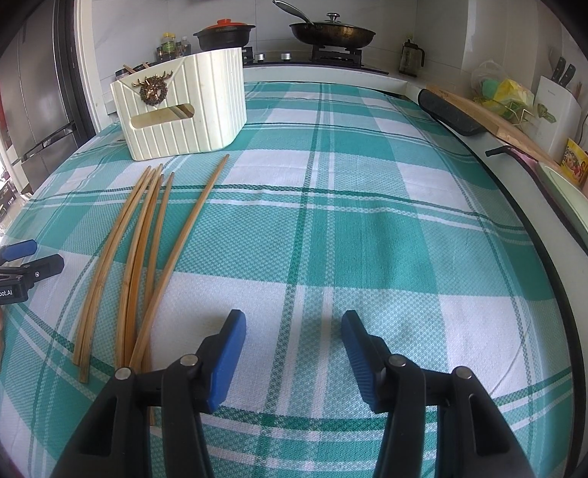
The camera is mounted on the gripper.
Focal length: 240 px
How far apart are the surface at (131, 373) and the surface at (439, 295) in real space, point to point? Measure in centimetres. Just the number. 16.8
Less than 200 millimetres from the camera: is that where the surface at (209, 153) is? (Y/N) N
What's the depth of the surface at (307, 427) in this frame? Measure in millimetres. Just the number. 81
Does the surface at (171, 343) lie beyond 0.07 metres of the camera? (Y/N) Y
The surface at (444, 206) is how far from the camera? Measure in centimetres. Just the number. 19.0
